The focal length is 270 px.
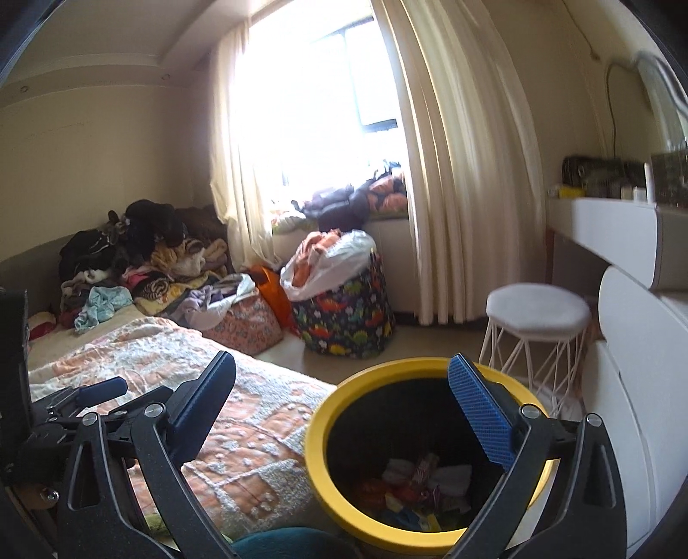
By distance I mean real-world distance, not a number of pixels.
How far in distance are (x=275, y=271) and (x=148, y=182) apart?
1.703m

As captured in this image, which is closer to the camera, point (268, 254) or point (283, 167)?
point (268, 254)

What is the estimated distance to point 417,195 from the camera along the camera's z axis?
115.2cm

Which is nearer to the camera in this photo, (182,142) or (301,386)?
(301,386)

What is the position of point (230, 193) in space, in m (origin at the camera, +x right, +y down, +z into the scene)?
(-0.872, -0.691, 1.844)

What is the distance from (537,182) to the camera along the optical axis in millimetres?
887

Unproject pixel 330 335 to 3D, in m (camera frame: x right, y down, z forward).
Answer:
(-0.062, 0.264, 1.297)

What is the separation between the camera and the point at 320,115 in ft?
7.118

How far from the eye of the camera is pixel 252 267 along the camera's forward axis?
1.805 metres

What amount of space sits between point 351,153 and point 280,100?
1.093 meters

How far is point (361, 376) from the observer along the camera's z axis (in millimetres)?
338

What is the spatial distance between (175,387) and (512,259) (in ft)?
4.259

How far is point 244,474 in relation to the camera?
0.746 feet

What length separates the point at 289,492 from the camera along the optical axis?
0.732 feet

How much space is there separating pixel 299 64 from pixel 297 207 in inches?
66.60

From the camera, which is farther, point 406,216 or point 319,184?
point 319,184

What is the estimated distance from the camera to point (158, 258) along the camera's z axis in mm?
1474
